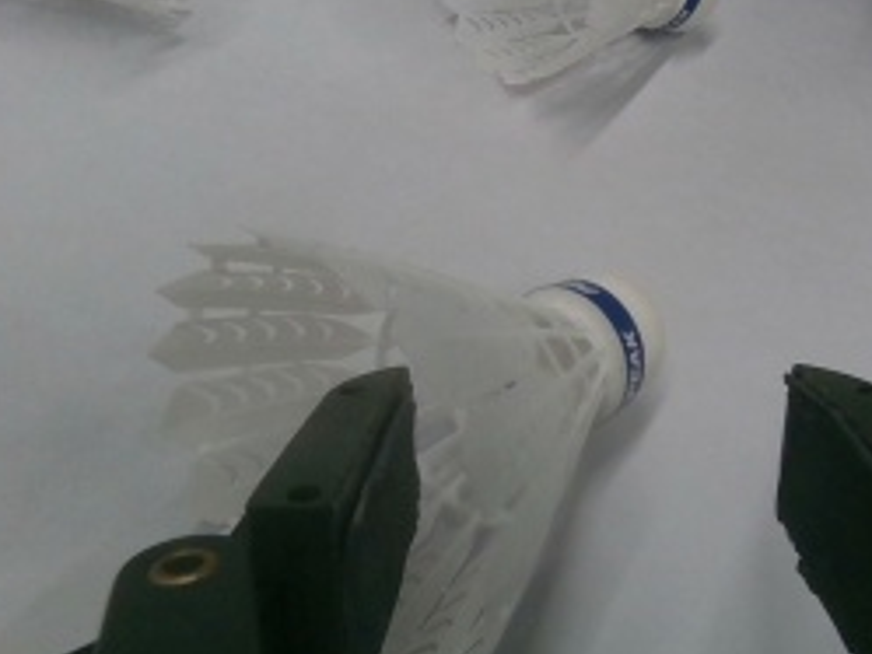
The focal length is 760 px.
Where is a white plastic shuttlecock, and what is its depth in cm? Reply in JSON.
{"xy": [544, 8], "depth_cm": 23.4}
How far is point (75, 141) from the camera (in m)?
0.16
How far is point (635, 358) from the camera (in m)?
0.13
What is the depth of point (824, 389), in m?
0.09
